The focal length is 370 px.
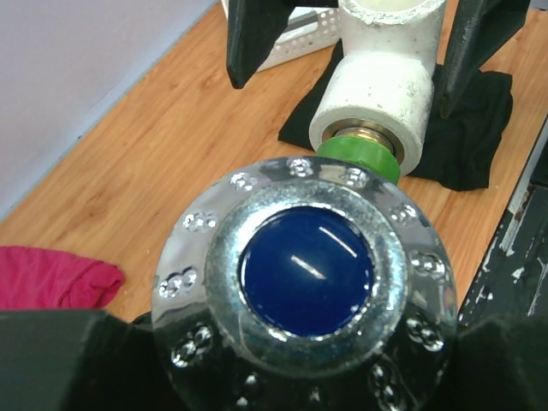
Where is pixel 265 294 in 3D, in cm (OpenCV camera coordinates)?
(-0.1, 1.5, 6.4)

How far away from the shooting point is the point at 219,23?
80.4 centimetres

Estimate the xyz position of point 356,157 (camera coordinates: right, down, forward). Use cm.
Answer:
(2.3, -1.3, 10.1)

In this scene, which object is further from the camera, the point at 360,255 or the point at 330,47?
the point at 330,47

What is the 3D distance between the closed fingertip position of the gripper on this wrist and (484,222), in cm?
39.3

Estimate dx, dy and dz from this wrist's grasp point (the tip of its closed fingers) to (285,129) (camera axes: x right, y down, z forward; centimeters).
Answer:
(0.9, -14.1, 44.2)

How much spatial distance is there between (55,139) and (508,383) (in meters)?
0.820

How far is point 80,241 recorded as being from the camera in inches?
23.83

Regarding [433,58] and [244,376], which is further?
[433,58]

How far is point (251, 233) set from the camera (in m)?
0.069

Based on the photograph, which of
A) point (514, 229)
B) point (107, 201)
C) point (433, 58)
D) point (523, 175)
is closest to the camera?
point (433, 58)

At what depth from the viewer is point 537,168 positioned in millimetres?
459

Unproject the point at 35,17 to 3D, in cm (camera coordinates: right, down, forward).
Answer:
(-38.3, -30.3, 62.3)

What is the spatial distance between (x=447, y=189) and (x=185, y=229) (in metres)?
0.480

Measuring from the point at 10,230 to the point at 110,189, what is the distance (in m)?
0.185

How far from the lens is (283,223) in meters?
0.068

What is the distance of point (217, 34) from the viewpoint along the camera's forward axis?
784 millimetres

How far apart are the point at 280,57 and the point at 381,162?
62.3cm

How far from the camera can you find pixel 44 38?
0.643 m

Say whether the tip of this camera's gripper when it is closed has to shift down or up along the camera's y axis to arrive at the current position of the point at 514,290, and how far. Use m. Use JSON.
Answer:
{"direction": "down", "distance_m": 0.078}

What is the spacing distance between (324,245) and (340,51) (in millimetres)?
631

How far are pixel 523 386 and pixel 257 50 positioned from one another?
0.170 meters

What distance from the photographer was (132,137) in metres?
0.695

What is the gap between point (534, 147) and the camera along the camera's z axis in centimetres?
47.9

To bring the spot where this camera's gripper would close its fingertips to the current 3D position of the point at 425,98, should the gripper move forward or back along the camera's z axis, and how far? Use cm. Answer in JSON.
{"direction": "back", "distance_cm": 3.5}

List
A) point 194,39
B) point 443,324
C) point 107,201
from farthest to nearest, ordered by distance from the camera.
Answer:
point 194,39
point 107,201
point 443,324
